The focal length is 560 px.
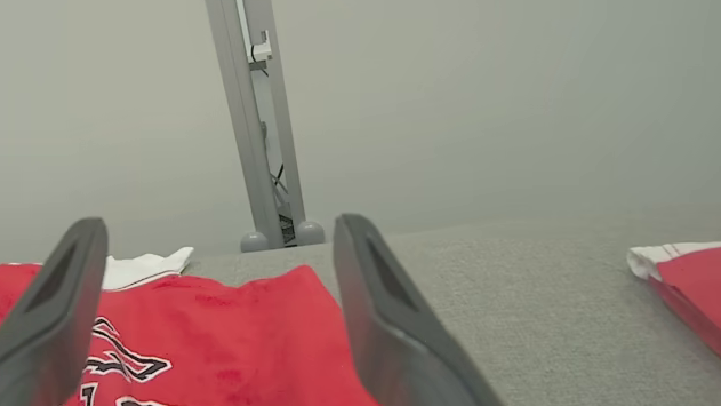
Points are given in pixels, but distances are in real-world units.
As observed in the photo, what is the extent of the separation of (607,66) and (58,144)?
25.64 inches

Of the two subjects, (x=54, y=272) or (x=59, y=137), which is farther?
(x=59, y=137)

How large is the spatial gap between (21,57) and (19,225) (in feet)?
0.78

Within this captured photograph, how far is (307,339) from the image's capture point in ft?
0.97

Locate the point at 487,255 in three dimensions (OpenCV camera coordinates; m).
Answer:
(0.084, 0.035, 0.431)

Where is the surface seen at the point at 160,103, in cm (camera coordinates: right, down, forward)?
(-24.0, -11.9, 65.5)

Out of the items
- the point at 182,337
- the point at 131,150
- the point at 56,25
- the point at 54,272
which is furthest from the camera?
the point at 131,150

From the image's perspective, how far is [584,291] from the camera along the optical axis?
0.38 metres

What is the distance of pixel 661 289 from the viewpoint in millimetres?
367

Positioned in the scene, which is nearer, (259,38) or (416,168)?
(259,38)

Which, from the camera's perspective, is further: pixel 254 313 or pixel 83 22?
pixel 83 22

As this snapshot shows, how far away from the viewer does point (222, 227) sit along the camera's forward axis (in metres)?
0.74

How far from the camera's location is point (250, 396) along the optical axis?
289 mm

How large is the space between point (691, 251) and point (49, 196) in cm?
66.6

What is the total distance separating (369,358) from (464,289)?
30.7 cm

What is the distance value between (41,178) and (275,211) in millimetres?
315

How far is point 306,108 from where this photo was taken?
0.69 m

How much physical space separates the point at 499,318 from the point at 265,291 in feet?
0.45

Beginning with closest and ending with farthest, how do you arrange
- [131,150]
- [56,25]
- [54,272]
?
[54,272], [56,25], [131,150]

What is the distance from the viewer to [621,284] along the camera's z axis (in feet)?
1.27

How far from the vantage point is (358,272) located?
96 mm

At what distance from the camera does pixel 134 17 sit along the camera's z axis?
23.86 inches

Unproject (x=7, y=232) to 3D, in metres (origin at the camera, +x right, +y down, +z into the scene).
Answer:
(-0.478, 0.048, 0.698)
